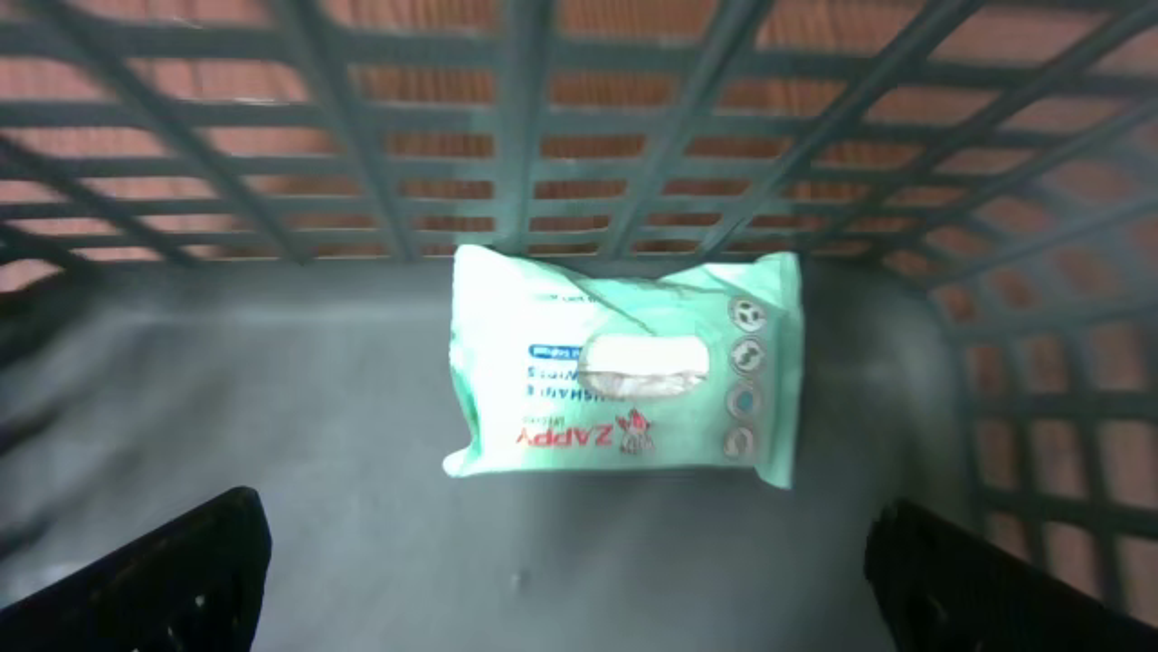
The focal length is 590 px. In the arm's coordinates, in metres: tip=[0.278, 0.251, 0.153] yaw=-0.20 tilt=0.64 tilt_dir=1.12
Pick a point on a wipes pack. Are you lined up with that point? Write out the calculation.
Wipes pack: at (625, 370)
Where the gripper would land if lowered straight down: (520, 474)
Gap right in the picture ≈ 0.033 m
Gap up in the picture ≈ 0.036 m
Picture right, in the arm's axes = (cos(yaw), sin(yaw)) = (cos(-0.20), sin(-0.20)) = (0.980, -0.199)
Picture up, in the arm's axes = (-sin(yaw), cos(yaw)) = (0.199, 0.980)
Move = gap right × picture right + gap up × picture up = 0.033 × (0.980, -0.199) + 0.036 × (0.199, 0.980) = (0.040, 0.029) m
Goal = tip + move = (0.278, 0.251) + (0.040, 0.029) = (0.318, 0.280) m
Distance to move = √(0.040² + 0.029²) = 0.049 m
Lined up (within 0.02 m)? 0.049 ≥ 0.02, so no
